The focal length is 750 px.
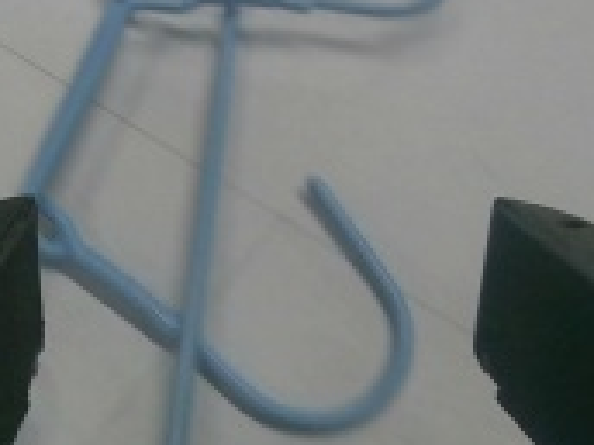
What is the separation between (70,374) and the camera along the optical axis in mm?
164

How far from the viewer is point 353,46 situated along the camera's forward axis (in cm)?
23.3

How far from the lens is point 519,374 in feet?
0.32

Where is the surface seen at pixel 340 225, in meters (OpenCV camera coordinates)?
(0.010, 0.001, 0.196)

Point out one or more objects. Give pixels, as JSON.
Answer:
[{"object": "hanger hook", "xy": [398, 332]}]

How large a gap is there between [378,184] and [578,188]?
2.16 inches

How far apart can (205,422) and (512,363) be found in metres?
0.09

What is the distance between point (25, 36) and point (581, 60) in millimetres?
170

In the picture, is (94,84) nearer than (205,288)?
No

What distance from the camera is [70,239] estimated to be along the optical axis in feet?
0.59

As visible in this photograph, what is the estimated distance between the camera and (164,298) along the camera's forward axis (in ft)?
0.58

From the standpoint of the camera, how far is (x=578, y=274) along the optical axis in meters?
0.09

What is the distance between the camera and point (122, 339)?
17.1 cm

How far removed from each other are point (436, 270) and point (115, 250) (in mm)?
80

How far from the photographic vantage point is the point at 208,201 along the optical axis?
194 mm

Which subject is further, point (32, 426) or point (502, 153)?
point (502, 153)

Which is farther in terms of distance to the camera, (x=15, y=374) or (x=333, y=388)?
(x=333, y=388)

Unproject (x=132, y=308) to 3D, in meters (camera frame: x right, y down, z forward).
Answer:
(-0.039, 0.020, 0.175)
